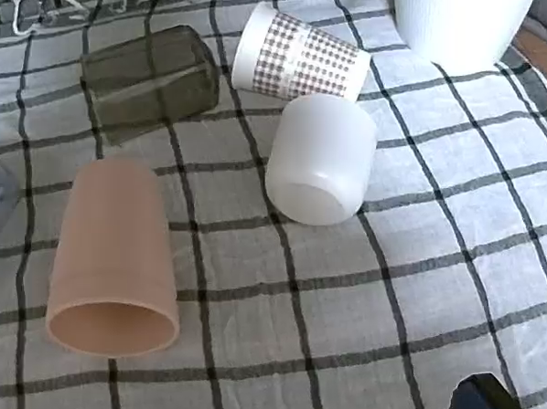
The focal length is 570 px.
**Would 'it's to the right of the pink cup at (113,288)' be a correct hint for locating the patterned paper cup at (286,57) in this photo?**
yes

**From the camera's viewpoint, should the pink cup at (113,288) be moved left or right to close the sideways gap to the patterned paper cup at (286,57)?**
right

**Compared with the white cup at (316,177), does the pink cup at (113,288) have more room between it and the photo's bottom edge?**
no

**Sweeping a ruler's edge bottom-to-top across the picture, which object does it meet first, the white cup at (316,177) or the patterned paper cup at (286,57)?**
the white cup

